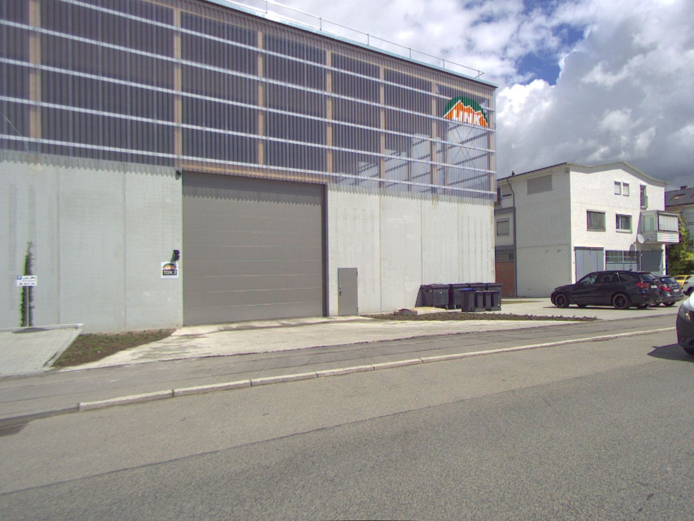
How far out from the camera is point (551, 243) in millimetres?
31970

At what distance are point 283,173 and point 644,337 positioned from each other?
48.4 feet

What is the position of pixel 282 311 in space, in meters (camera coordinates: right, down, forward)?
(-2.89, 2.22, 19.38)

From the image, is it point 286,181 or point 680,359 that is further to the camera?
point 286,181

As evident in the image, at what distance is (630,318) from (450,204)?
1254 cm

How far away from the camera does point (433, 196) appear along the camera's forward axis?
76.1 ft

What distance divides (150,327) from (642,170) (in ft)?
130

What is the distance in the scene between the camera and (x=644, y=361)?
6.61 m

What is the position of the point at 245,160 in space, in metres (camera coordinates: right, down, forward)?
(-4.24, -4.03, 18.30)

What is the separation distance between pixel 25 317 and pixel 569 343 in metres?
15.2

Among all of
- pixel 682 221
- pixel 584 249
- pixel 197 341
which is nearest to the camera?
pixel 197 341

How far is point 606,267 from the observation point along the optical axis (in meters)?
33.2

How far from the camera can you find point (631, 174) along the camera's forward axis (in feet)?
115

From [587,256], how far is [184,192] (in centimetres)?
2882

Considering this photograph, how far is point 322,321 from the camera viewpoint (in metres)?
17.0

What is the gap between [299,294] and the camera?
19.8 m

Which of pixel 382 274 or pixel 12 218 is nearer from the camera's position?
pixel 12 218

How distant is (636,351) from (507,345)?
227cm

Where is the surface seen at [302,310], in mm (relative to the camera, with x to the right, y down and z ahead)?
(-2059, 2222, 19787)

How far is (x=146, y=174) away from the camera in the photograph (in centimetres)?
1663

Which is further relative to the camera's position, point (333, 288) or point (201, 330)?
point (333, 288)

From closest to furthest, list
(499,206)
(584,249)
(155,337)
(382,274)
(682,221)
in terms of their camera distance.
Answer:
(155,337)
(382,274)
(584,249)
(499,206)
(682,221)

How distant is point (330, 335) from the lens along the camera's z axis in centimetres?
1031
